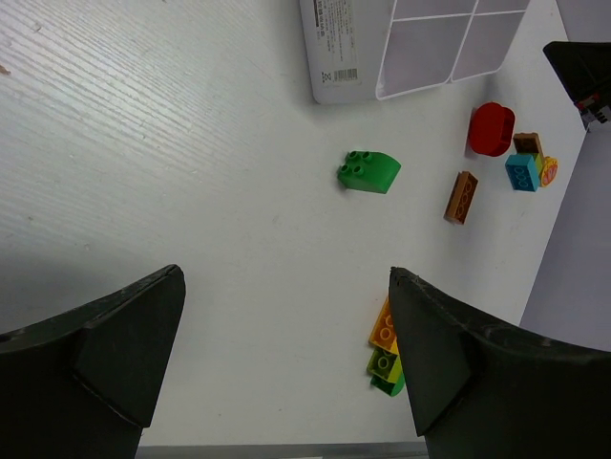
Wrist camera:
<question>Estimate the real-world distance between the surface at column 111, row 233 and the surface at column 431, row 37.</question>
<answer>290 mm</answer>
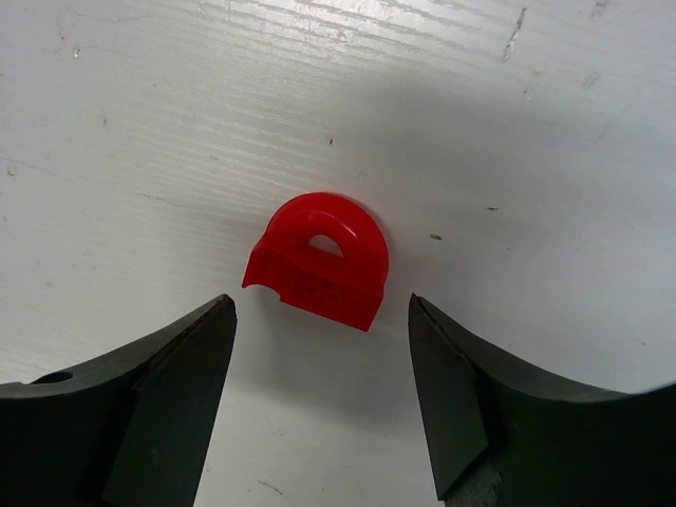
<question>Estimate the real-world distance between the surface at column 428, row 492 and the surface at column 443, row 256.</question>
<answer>133 mm</answer>
